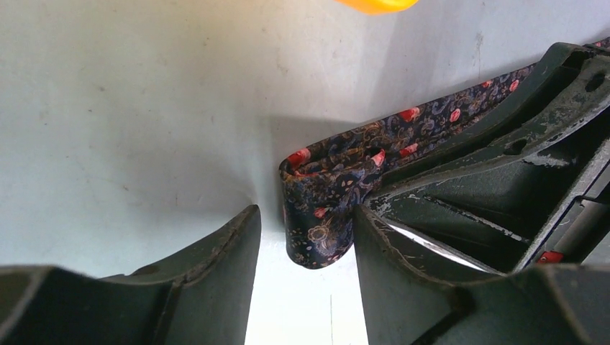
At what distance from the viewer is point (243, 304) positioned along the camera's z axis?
0.112 meters

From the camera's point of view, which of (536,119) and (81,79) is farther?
(536,119)

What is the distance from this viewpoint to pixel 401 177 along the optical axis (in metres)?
0.171

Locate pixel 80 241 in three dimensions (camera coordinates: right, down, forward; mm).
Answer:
(-83, 25, 112)

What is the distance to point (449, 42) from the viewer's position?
0.675ft

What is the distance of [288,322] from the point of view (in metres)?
0.190

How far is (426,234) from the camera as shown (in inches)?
6.58

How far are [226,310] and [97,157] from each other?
2.78 inches

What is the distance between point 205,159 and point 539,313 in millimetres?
121

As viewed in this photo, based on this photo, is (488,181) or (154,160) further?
(488,181)

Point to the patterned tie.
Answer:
(326, 173)

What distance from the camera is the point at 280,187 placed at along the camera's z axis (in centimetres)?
15.8

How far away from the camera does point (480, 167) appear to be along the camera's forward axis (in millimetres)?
138

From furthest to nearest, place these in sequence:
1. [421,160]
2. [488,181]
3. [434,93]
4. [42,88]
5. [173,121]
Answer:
[434,93]
[421,160]
[488,181]
[173,121]
[42,88]

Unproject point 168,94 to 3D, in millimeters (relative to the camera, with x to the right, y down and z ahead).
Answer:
(-52, -30, 116)

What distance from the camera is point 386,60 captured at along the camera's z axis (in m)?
0.177

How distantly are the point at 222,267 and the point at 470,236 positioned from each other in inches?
5.20

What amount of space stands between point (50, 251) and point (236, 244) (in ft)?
0.225
